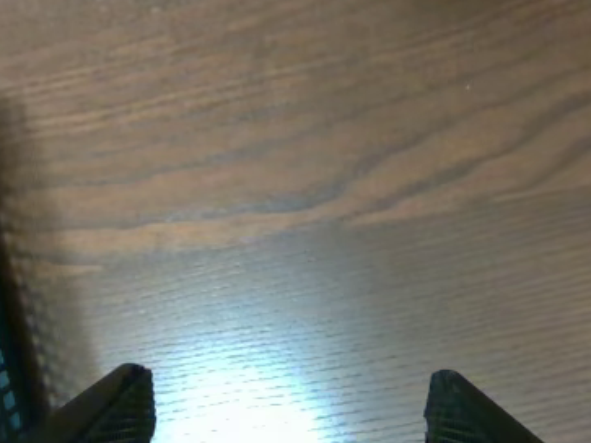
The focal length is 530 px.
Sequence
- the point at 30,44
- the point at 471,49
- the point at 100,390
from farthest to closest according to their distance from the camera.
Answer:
1. the point at 30,44
2. the point at 471,49
3. the point at 100,390

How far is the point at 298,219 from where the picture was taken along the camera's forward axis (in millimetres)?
287

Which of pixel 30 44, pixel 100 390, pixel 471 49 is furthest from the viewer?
pixel 30 44

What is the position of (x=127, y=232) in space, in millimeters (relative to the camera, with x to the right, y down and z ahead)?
(-95, 6, 297)

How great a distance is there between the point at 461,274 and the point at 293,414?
121mm

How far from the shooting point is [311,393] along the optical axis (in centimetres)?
29.5

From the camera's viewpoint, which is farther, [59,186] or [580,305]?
[59,186]

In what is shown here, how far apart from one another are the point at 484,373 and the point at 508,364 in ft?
0.045

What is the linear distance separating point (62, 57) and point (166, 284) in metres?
0.140

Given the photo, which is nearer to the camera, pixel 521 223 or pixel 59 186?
pixel 521 223

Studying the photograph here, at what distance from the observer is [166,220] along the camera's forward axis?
294 millimetres

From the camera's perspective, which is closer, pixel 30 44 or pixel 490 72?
pixel 490 72

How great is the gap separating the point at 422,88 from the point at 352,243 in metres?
0.089

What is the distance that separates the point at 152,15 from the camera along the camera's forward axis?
0.284 meters

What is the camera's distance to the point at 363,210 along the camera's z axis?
0.283 meters

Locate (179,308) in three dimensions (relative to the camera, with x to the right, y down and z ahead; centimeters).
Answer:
(-6.5, 4.9, 29.8)

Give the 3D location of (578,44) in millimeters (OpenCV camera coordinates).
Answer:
(142, -89, 264)

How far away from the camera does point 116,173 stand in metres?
0.295

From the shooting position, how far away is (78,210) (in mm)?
299

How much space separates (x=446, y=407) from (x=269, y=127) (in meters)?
0.217

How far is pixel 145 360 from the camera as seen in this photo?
0.303 metres

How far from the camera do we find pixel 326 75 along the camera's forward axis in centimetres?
27.8

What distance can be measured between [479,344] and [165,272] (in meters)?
0.176
